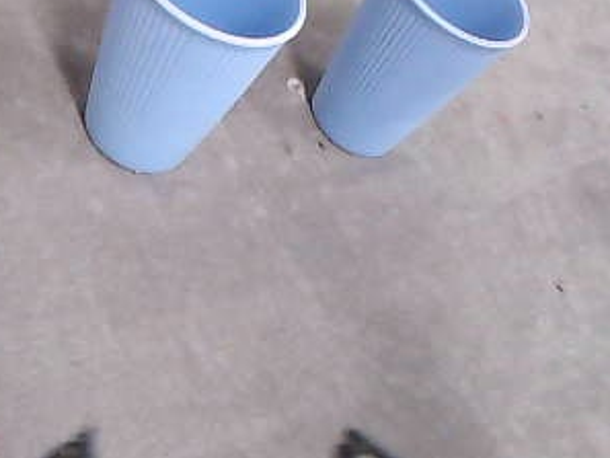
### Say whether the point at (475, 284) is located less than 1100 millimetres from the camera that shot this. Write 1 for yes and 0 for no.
1

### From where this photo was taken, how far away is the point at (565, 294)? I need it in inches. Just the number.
22.1

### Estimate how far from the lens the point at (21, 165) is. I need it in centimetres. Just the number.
42.6

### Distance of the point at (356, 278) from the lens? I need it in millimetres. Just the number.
489

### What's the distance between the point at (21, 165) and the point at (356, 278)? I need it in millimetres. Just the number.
179

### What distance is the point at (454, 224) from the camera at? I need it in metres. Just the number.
0.551

